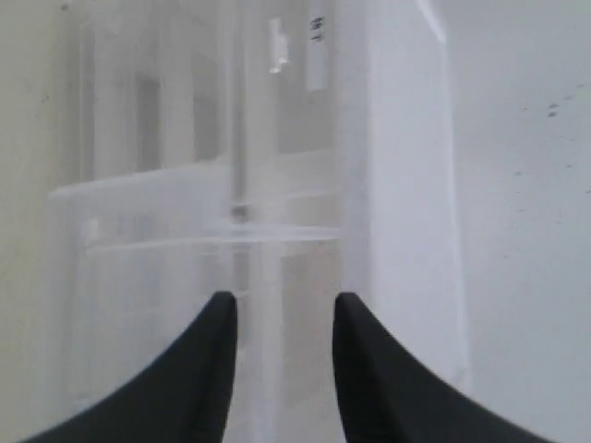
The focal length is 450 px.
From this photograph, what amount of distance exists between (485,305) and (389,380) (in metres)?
0.454

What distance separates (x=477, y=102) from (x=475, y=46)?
6.7 cm

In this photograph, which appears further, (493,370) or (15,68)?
(493,370)

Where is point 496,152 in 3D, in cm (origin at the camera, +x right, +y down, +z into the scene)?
(22.0, -5.4, 50.0)

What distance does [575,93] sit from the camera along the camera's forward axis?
18.26 inches

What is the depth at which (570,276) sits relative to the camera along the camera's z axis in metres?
0.445

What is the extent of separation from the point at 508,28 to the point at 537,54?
0.154 ft

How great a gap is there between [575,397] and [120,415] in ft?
1.592

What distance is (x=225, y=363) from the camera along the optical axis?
9.7 centimetres

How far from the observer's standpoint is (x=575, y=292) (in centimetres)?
44.0

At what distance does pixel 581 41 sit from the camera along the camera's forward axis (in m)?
0.466

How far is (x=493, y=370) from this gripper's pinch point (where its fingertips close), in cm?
42.9

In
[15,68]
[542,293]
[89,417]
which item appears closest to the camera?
[89,417]

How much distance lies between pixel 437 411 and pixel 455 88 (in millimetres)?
521

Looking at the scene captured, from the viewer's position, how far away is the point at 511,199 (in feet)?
1.591

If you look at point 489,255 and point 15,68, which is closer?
point 15,68

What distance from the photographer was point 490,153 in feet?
1.650

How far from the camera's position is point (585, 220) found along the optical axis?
445 millimetres

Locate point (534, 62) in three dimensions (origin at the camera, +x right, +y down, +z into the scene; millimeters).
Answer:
(256, -149, 490)

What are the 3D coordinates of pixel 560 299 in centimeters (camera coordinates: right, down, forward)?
(25.8, 9.5, 44.7)

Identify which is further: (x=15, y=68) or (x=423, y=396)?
(x=15, y=68)

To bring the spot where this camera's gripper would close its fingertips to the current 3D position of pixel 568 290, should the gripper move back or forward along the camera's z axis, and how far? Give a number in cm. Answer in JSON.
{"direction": "forward", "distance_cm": 32.4}

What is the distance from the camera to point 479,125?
1.686ft

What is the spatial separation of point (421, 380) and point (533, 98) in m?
0.489

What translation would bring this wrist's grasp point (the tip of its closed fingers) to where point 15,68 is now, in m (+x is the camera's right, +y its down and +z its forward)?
(-0.198, -0.127, 0.207)

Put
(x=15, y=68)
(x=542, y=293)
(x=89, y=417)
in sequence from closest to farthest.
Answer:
1. (x=89, y=417)
2. (x=15, y=68)
3. (x=542, y=293)

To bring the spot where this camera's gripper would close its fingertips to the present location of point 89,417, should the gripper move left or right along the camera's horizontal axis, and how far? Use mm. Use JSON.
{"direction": "left", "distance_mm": 29}
